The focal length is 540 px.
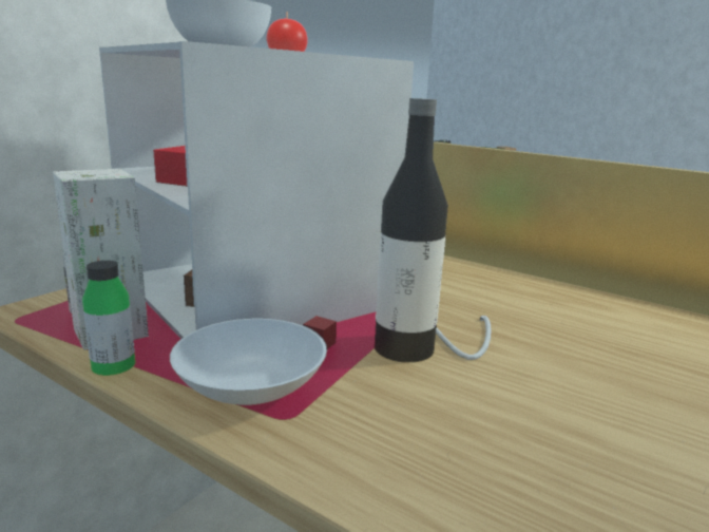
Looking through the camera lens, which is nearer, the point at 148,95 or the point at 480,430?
the point at 480,430

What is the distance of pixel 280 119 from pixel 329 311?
0.263m

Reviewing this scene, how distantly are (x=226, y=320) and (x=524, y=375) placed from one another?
357 mm

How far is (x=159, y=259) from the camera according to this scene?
2.962ft

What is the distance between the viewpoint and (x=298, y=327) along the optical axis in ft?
2.089

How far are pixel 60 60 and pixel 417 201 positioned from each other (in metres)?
0.779

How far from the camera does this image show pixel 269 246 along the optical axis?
0.654 meters

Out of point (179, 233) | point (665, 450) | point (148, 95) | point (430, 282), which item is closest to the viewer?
point (665, 450)

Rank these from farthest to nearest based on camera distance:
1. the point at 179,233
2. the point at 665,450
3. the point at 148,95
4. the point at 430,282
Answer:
the point at 179,233 → the point at 148,95 → the point at 430,282 → the point at 665,450

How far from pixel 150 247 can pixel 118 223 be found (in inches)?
10.46

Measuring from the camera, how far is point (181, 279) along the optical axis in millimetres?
868

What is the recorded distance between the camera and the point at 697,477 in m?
0.470

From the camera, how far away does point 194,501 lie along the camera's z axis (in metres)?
1.509

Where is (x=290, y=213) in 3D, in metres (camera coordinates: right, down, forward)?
(-0.077, -0.063, 0.659)

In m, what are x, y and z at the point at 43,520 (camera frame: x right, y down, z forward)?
(-0.654, 0.537, 1.165)

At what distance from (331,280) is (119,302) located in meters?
0.262

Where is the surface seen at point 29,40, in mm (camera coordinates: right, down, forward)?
(-555, -384, 946)

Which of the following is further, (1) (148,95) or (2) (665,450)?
(1) (148,95)

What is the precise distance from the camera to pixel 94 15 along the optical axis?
40.31 inches

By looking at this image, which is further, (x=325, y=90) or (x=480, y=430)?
(x=325, y=90)

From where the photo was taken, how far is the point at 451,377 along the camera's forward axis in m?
0.621

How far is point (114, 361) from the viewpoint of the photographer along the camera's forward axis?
595 millimetres

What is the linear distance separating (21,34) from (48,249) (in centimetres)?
37.8
